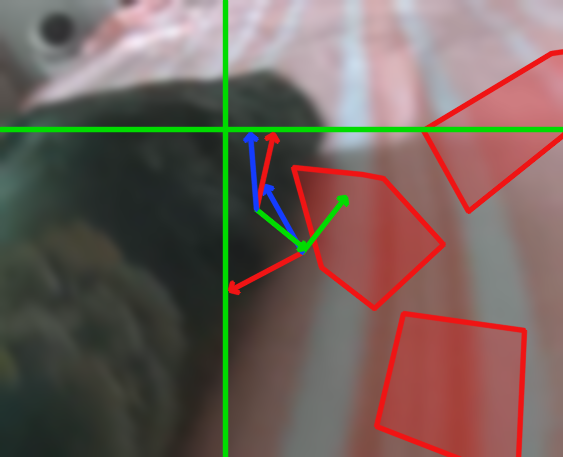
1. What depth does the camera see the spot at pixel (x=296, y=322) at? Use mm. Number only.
220
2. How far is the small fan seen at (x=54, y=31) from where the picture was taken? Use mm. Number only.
1814
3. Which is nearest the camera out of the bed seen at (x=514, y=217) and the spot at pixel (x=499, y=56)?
bed seen at (x=514, y=217)
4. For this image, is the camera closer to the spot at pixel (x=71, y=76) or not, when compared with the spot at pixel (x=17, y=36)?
yes
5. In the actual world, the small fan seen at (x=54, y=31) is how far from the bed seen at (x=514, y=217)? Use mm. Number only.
2067
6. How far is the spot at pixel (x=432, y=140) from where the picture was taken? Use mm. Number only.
329
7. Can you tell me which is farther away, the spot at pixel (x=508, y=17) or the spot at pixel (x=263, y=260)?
spot at pixel (x=508, y=17)
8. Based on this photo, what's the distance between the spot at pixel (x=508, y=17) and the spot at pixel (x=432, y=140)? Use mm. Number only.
374
